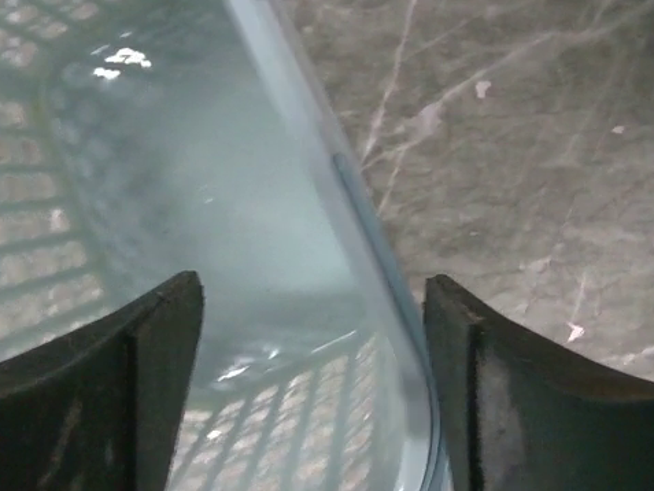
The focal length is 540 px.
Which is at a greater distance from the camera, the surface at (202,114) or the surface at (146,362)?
The surface at (202,114).
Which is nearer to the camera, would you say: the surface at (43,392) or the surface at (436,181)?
The surface at (43,392).
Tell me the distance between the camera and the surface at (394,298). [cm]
14.5 cm.
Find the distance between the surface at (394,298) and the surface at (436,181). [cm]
17.6 cm.
